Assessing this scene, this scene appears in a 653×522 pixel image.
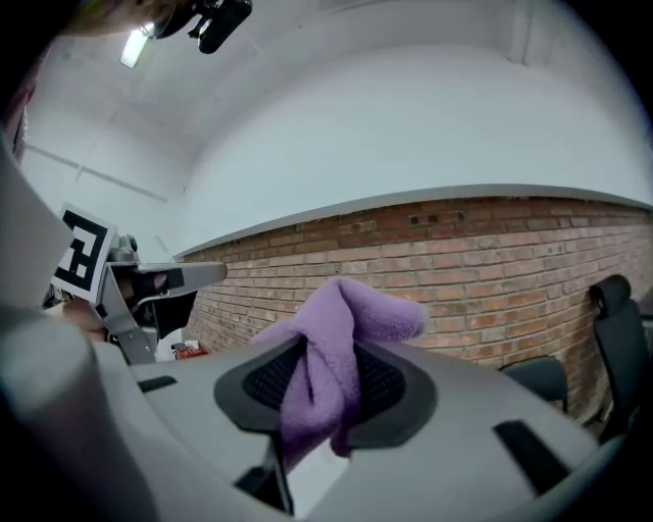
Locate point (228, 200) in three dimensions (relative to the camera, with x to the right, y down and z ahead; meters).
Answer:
(-0.676, -0.398, 0.930)

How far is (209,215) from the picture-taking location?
1032 mm

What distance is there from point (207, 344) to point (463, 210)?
6.193 feet

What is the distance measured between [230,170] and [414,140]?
1280 millimetres

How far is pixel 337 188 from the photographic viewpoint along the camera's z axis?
0.566 metres

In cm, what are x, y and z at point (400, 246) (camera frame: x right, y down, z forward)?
(29.4, -4.5, 56.7)

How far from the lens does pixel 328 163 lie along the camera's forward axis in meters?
0.609

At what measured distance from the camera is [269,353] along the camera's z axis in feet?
0.235

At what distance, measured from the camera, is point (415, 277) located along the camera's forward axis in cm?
52.2

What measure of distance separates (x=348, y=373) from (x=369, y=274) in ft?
1.770

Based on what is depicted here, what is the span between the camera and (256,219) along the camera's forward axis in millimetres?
740

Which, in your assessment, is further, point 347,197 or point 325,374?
point 347,197

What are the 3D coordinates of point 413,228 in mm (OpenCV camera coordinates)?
(349, -114, 554)

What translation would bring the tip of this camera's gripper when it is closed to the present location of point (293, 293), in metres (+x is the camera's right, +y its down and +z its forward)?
(-0.151, 0.122, 0.631)

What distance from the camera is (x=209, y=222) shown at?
100.8 cm

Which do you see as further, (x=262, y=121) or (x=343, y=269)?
(x=262, y=121)

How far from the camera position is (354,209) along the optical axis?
601 mm

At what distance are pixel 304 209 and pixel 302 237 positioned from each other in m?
0.187

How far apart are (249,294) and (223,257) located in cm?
44.3

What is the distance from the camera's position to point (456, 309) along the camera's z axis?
437 millimetres

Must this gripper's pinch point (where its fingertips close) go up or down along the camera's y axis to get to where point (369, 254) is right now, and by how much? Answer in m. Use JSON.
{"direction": "up", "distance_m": 0.066}

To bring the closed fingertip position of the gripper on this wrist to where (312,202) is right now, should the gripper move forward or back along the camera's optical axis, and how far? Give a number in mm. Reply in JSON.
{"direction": "forward", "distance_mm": 497}

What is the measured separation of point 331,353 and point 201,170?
241.4cm

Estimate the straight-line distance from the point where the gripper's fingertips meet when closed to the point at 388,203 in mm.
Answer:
562

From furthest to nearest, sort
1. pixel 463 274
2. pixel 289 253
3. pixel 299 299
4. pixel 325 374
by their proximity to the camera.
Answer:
pixel 289 253 → pixel 299 299 → pixel 463 274 → pixel 325 374

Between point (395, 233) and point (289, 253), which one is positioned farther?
point (289, 253)

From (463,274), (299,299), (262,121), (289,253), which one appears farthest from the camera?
(262,121)
